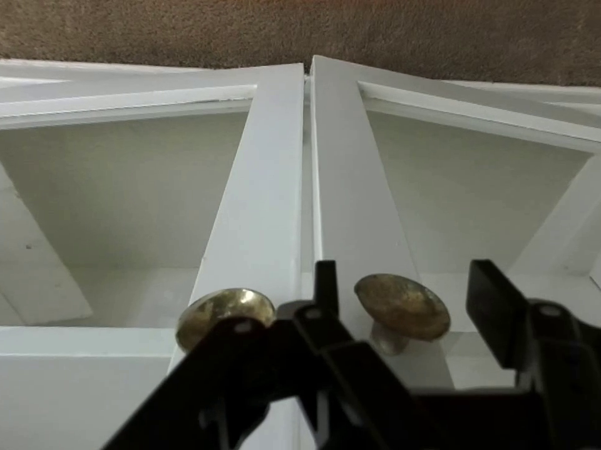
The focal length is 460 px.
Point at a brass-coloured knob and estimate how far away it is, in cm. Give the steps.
Location: (240, 302)
Edges: (177, 329), (269, 299)
Apparent span = sqrt((269 - 177)^2 + (329 - 299)^2) = 97 px
True span ≈ 3.9 cm
Distance from the camera = focal length * true span / apparent span = 460 * 3.9 / 97 = 18.5 cm
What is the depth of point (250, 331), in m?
0.114
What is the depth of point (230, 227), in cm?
27.3
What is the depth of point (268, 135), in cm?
39.4
